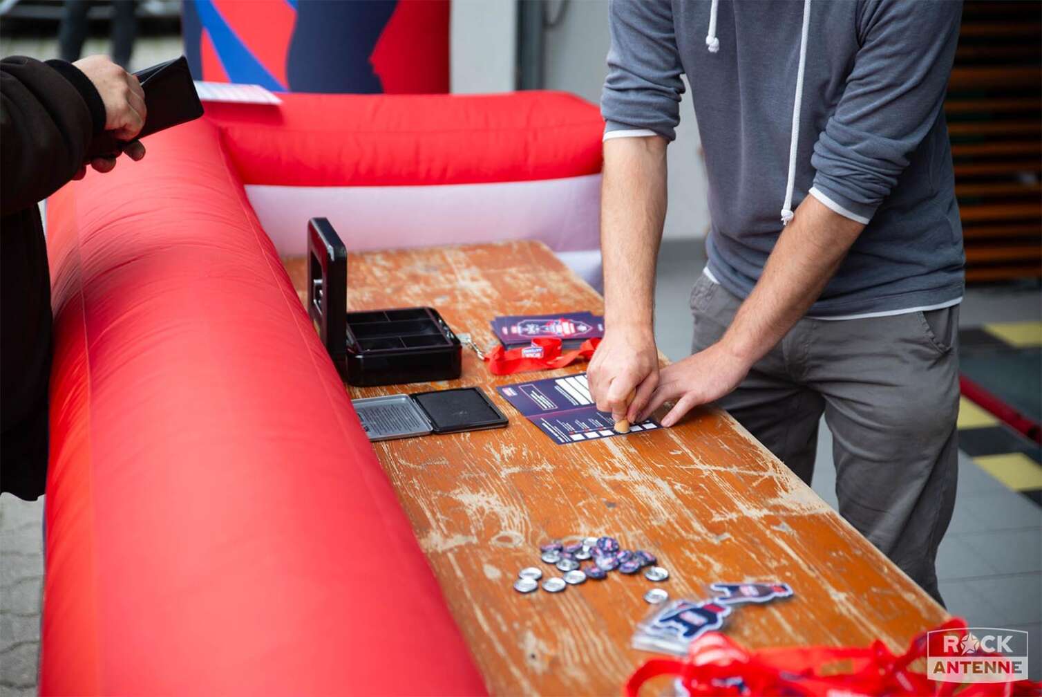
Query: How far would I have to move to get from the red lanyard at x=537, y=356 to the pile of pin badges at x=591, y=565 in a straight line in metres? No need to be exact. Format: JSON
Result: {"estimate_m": 0.6}
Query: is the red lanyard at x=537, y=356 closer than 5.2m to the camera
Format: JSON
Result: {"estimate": true}
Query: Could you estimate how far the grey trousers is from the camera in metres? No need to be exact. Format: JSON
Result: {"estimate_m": 2.7}
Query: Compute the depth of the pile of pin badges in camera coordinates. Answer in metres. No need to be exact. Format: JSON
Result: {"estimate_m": 2.1}
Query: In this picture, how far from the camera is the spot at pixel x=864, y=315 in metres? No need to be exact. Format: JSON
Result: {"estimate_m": 2.7}
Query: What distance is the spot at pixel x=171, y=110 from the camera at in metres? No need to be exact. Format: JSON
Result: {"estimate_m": 2.5}
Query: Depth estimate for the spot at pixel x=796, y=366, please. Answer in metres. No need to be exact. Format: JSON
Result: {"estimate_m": 2.8}
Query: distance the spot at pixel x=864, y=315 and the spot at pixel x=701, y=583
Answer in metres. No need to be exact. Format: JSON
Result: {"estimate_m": 0.8}
